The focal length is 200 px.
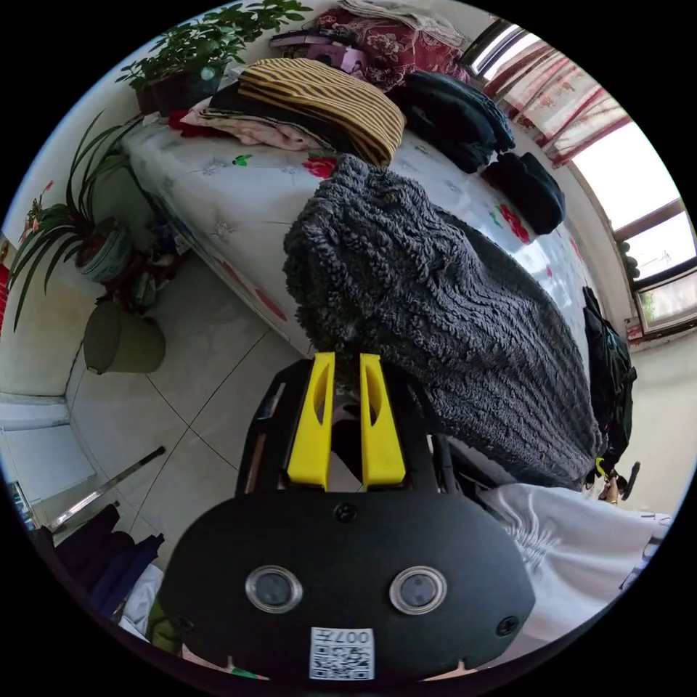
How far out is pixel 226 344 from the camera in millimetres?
1075

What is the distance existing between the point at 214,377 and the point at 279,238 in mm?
1096

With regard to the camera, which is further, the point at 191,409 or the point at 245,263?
the point at 191,409

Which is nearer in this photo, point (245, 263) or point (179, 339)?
point (245, 263)

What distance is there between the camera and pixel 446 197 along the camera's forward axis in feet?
1.233

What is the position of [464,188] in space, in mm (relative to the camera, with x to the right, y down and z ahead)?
(322, -474, 417)

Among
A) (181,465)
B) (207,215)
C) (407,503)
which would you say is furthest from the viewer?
(181,465)

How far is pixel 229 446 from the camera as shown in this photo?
99.8 centimetres

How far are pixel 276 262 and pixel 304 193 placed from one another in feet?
0.411

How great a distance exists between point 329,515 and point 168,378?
1427 mm

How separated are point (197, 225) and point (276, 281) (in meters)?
0.226

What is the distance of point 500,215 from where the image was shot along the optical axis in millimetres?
455

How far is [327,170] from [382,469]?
43.6 cm

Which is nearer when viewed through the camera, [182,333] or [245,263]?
[245,263]

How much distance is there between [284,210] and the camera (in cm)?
24.1

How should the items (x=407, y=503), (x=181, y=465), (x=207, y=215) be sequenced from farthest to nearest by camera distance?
(x=181, y=465)
(x=207, y=215)
(x=407, y=503)

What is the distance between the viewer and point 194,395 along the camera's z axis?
980mm

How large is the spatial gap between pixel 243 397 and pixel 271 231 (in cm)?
105.6

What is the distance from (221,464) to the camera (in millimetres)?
964

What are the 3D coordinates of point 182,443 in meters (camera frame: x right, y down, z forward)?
(-1.021, 0.541, 0.907)

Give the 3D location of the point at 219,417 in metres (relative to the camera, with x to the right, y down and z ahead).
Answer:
(-0.767, 0.369, 1.007)

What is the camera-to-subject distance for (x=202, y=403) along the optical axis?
988mm

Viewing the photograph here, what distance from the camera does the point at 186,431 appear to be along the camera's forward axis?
92.9 cm
